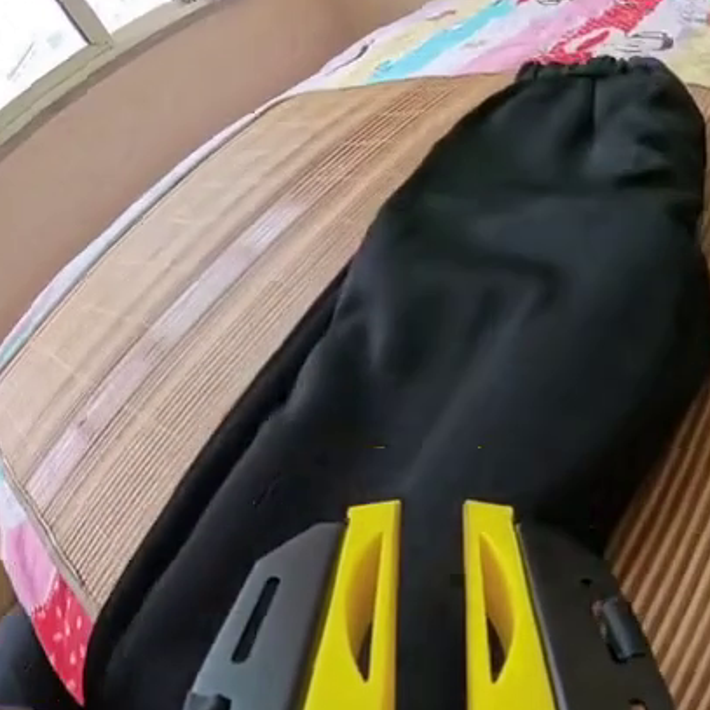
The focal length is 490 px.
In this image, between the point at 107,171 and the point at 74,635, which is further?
the point at 107,171

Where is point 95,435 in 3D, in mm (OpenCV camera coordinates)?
(-286, 70, 501)

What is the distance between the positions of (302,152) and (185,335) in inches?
15.73

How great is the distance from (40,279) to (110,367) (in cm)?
91.8

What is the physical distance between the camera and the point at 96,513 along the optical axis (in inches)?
16.26

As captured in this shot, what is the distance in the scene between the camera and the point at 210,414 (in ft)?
1.403

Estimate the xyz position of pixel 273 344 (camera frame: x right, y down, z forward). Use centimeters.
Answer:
(-7.4, -1.1, 45.5)

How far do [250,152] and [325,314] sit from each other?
0.614 m

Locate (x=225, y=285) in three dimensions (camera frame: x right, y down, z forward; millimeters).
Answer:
(-149, -85, 579)

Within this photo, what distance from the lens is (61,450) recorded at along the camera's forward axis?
1.692 ft

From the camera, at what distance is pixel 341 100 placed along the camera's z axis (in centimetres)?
93.1

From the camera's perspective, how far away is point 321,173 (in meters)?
0.694

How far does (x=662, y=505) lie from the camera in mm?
217

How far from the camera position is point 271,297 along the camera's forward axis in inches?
20.28

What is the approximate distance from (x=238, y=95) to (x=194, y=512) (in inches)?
61.29

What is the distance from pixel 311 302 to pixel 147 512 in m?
0.238

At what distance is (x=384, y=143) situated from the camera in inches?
27.13

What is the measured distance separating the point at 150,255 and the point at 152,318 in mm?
201

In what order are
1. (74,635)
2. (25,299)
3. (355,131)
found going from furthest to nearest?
(25,299), (355,131), (74,635)

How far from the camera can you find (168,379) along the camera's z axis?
0.502m

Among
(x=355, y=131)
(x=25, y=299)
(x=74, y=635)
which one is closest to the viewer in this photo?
(x=74, y=635)

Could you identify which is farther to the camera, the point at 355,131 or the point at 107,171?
the point at 107,171
